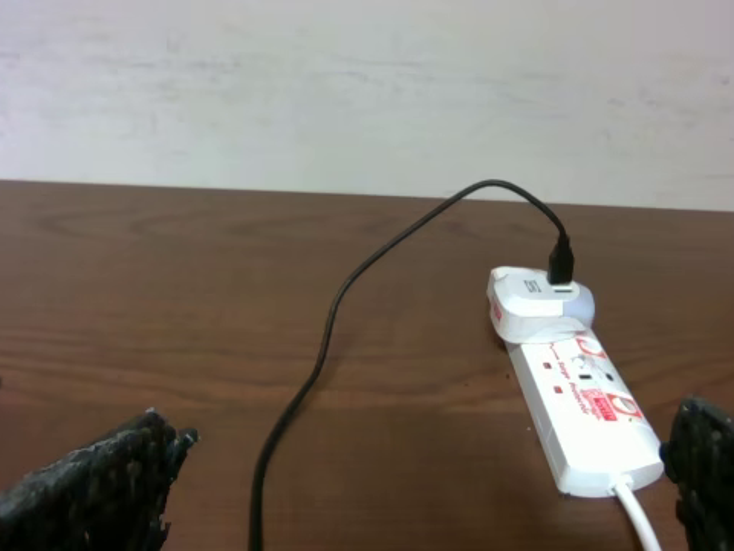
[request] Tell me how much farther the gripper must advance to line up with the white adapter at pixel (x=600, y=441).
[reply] Moving straight along its axis, the tool tip reaches the level of the white adapter at pixel (x=600, y=441) after 0.145 metres.
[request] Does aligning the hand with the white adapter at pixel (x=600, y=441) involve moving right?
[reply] yes
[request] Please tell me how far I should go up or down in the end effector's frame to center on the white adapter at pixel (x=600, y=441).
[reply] The up/down offset of the white adapter at pixel (x=600, y=441) from the tool axis, in the gripper's own frame, is 0.133 metres down.
